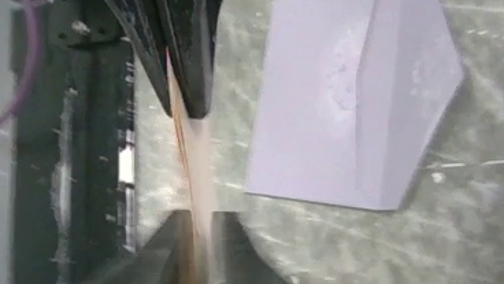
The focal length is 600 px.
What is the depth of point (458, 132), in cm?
47.8
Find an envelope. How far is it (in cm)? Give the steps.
Location: (362, 61)
Opposite edges: (265, 65), (453, 94)
Apparent size = sqrt((453 - 265)^2 + (94 - 65)^2) = 190 px
Real size ≈ 15.9 cm
Distance = focal length * real size / apparent size = 600 * 15.9 / 190 = 50.2 cm
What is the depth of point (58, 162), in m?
0.547
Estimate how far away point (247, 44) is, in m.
0.533
